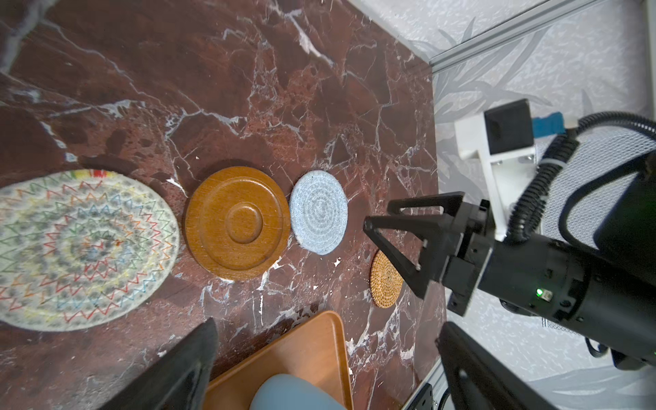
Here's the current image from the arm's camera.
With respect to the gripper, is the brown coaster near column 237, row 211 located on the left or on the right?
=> Left.
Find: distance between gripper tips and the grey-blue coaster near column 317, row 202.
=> 22.6 cm.
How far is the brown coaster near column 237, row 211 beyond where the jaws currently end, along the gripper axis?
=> 15.0 cm.
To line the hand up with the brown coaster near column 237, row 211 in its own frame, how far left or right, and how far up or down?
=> Left 9.0 cm and down 2.6 cm.
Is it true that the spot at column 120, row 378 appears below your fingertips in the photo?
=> Yes.
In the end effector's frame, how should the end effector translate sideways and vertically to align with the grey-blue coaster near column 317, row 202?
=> Left 0.9 cm and down 5.1 cm.
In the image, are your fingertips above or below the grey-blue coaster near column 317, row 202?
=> Below.
